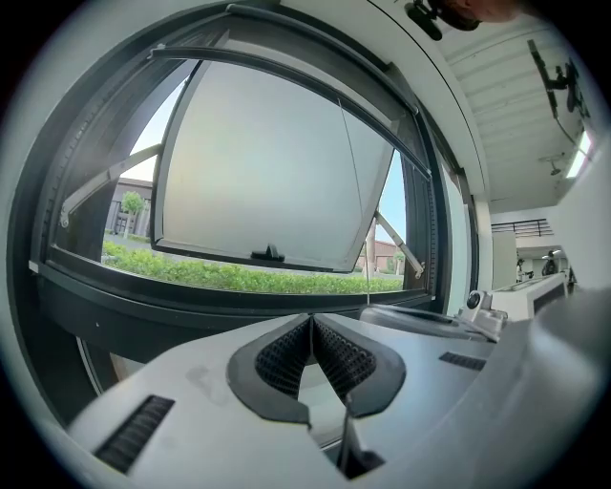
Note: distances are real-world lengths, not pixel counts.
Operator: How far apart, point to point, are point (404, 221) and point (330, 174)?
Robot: Just about 33.4 cm.
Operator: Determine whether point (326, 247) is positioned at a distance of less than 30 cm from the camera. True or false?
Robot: false
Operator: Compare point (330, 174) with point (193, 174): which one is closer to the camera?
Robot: Should be point (193, 174).
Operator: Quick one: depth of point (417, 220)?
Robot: About 43.3 cm from the camera.
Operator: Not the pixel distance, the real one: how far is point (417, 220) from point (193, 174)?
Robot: About 73.5 cm apart.
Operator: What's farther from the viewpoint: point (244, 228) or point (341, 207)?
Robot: Looks like point (341, 207).
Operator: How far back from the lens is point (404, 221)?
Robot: It's 49.5 cm away.
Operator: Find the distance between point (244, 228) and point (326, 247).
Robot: Roughly 31.9 cm in a straight line.
